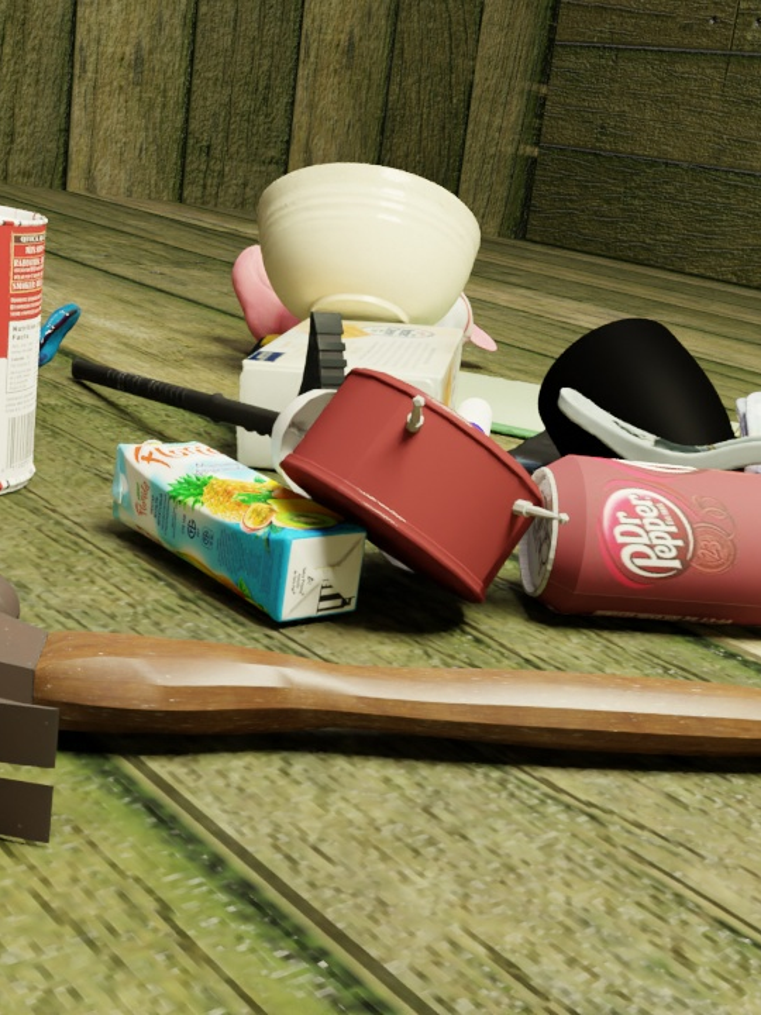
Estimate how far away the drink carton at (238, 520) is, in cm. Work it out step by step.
Edge pixels: (114, 462), (357, 596)
Actual span across the view ~ 10.7 cm
Span in pixels = sqrt((357 - 114)**2 + (596 - 462)**2) = 277 px
Focal length ~ 1290 px
Depth = focal length * actual span / span in pixels = 1290 * 10.7 / 277 = 49.8 cm
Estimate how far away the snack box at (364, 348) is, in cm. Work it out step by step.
Edge pixels: (236, 429), (461, 352)
Actual span across the view ~ 13.9 cm
Span in pixels = sqrt((461 - 236)**2 + (429 - 352)**2) = 238 px
Depth = focal length * actual span / span in pixels = 1290 * 13.9 / 238 = 75.3 cm
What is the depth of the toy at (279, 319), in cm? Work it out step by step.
Edge pixels: (232, 285), (497, 349)
Actual span across the view ~ 22.0 cm
Span in pixels = sqrt((497 - 232)**2 + (349 - 285)**2) = 273 px
Depth = focal length * actual span / span in pixels = 1290 * 22.0 / 273 = 104.0 cm
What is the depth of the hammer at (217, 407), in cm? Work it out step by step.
Edge pixels: (71, 374), (342, 322)
Actual span across the view ~ 14.6 cm
Span in pixels = sqrt((342 - 71)**2 + (374 - 322)**2) = 276 px
Depth = focal length * actual span / span in pixels = 1290 * 14.6 / 276 = 68.2 cm
